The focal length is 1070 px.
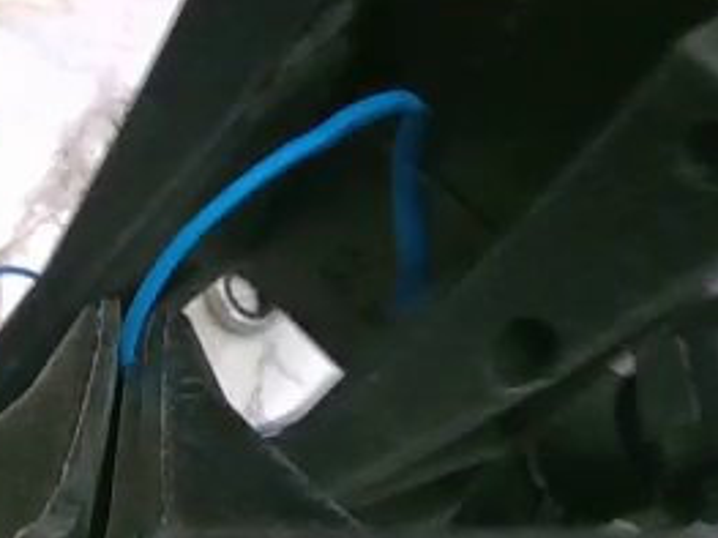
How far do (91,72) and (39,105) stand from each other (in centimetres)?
3.5

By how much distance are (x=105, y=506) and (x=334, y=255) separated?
0.10 meters

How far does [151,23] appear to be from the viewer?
0.51m

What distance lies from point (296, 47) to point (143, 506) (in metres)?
0.07

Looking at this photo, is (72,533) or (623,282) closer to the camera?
(72,533)

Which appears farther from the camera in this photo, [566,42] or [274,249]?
[274,249]

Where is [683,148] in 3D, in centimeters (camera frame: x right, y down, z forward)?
(3.5, -1.3, 12.5)

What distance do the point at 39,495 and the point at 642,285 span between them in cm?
7.7

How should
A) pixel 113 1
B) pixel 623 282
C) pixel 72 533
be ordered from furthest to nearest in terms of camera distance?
pixel 113 1, pixel 623 282, pixel 72 533

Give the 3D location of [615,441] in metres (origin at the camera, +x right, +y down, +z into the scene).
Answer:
(0.112, 0.076, 0.507)

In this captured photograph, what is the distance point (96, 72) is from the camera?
474 mm

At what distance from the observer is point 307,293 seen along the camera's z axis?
193mm

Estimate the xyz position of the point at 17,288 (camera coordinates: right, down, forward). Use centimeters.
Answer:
(-13.4, 0.8, 40.8)

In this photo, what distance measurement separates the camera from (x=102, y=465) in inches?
3.57

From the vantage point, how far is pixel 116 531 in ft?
0.26

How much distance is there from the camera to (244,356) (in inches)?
18.44

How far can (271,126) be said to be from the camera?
0.490ft

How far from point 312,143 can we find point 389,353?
3.7cm

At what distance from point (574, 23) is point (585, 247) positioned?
1.15 inches

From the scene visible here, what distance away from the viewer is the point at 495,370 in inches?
5.44

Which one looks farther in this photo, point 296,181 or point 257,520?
point 296,181

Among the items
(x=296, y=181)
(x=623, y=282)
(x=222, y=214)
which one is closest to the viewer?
(x=623, y=282)

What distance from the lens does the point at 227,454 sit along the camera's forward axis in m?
0.09
